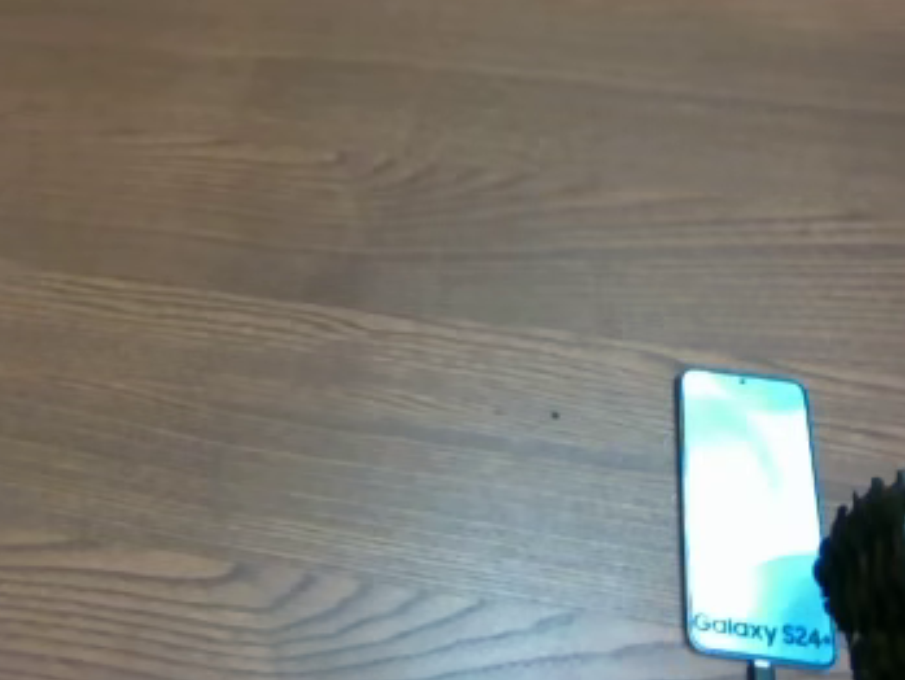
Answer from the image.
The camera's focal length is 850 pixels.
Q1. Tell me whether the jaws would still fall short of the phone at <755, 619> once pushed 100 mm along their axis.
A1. Yes

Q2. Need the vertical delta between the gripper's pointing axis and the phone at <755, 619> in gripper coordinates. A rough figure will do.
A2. Down by 299 mm

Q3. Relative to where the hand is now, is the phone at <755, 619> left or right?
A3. Right

